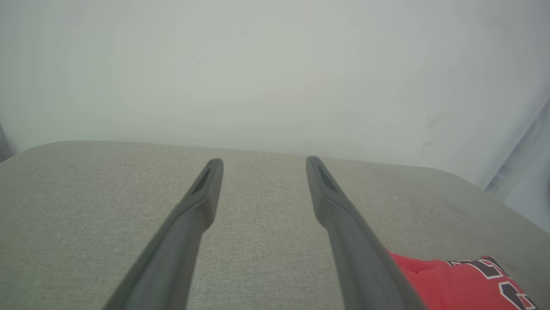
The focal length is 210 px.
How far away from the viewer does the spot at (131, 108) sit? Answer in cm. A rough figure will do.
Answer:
58
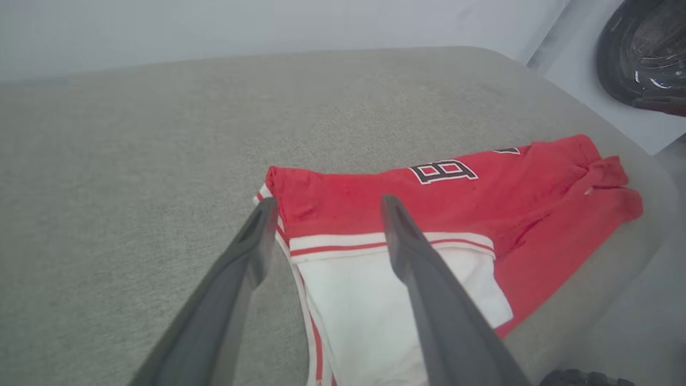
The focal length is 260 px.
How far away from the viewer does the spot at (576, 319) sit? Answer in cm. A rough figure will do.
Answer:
23
